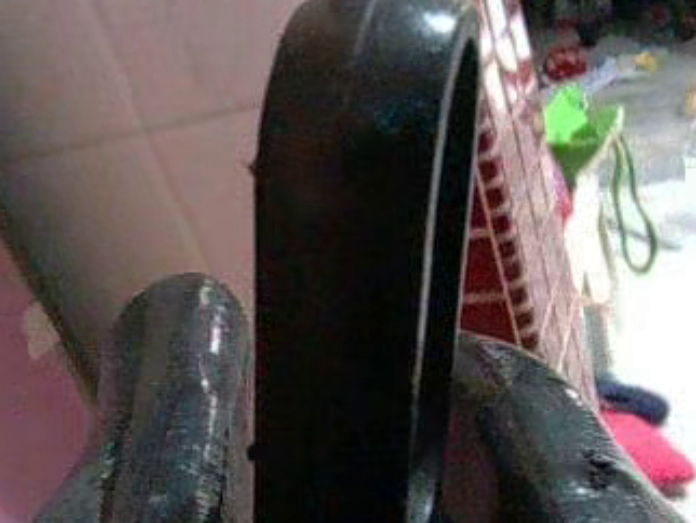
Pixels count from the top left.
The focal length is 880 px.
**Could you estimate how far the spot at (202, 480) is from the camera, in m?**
~0.063 m

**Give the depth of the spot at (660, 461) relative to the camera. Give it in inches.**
~45.3 in

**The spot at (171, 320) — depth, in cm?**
~8.4 cm

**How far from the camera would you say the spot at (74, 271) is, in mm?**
~775 mm

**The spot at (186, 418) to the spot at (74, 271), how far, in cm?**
~74.4 cm

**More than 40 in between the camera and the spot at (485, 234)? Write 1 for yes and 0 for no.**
0

